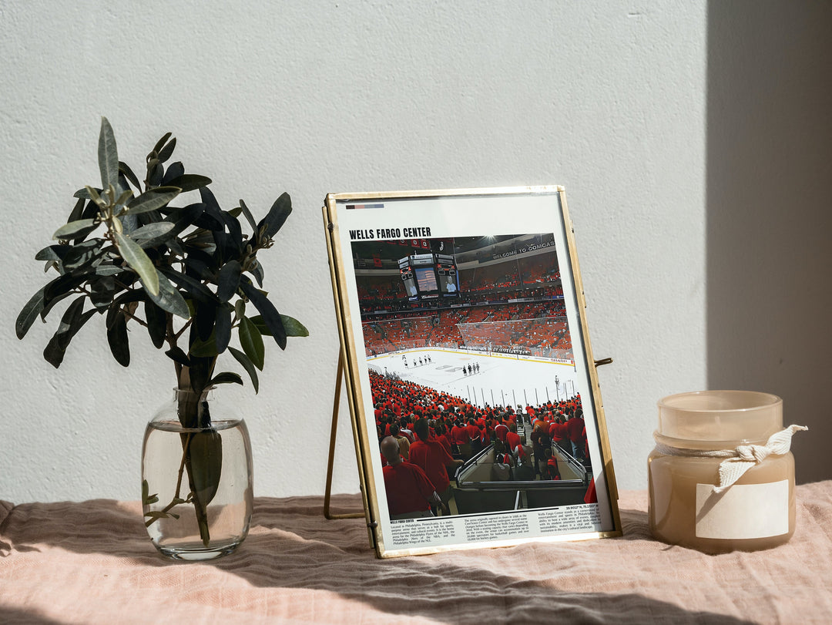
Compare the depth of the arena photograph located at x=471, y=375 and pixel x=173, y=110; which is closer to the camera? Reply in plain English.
The arena photograph located at x=471, y=375.

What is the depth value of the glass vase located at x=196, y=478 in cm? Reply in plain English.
I'd estimate 62 centimetres.

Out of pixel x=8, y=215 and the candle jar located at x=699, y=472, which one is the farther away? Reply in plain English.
The farther one is pixel x=8, y=215.

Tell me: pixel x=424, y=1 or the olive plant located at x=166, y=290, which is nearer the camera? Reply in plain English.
The olive plant located at x=166, y=290 is closer.

